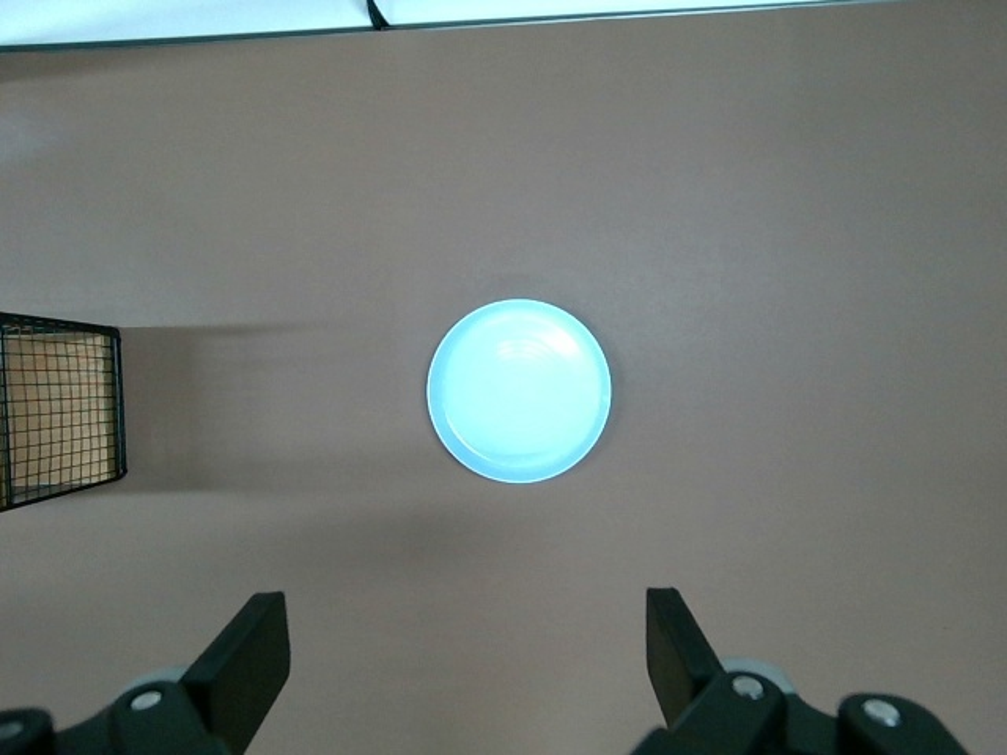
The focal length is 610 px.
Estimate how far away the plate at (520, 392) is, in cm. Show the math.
Real size ≈ 18.9 cm
Edges: (425, 391), (611, 391)
Size in pixels = 611 - 425 = 186 px
Depth = focal length × real size / size in pixels = 610 × 18.9 / 186 = 62.0 cm
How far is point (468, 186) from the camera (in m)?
0.627
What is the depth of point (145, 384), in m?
0.632
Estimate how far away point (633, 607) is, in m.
0.631
